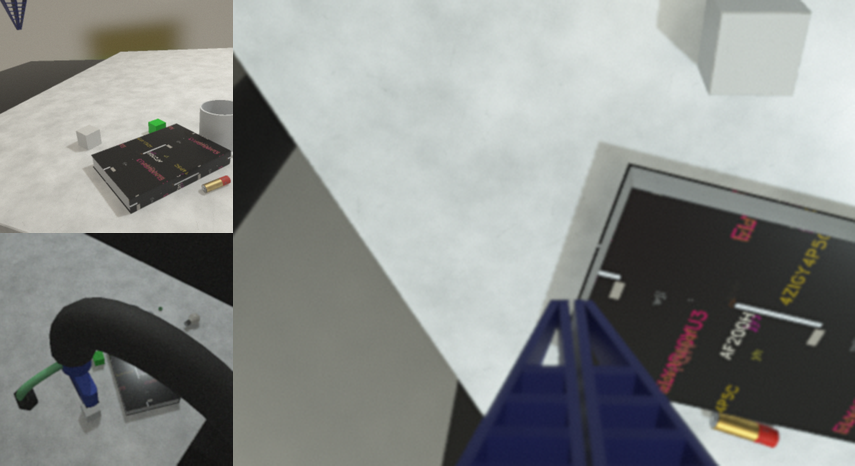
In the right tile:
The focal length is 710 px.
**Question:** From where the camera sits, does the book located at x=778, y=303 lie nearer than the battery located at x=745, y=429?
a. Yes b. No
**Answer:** a

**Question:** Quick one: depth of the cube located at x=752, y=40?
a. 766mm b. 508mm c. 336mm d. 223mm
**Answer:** c

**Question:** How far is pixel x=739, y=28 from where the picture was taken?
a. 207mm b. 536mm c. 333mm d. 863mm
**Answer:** c

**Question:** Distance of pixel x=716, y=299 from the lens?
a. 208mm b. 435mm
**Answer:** b

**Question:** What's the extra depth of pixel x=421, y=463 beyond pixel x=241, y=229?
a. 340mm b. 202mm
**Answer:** b

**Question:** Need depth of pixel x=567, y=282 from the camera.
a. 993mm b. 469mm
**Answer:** b

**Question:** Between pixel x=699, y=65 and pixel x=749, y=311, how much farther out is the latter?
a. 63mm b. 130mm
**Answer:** a

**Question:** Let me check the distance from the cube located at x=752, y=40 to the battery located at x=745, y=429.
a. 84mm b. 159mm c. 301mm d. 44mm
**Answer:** c

